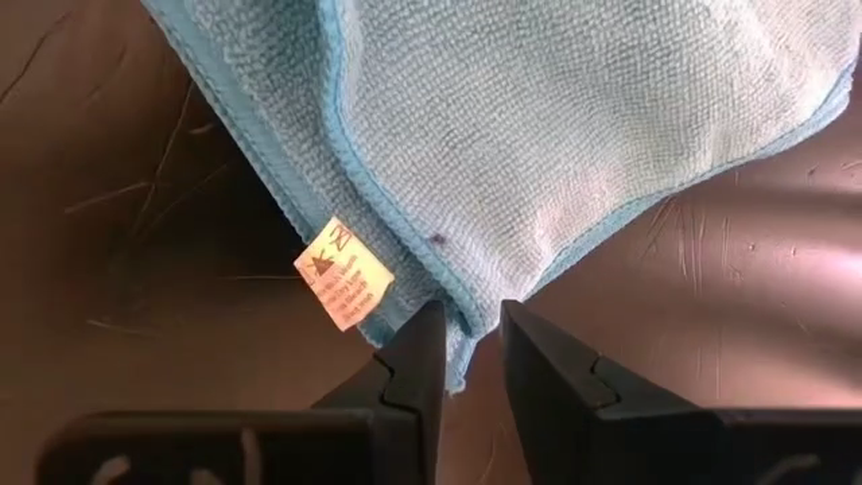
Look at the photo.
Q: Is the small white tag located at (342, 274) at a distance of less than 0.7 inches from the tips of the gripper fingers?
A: no
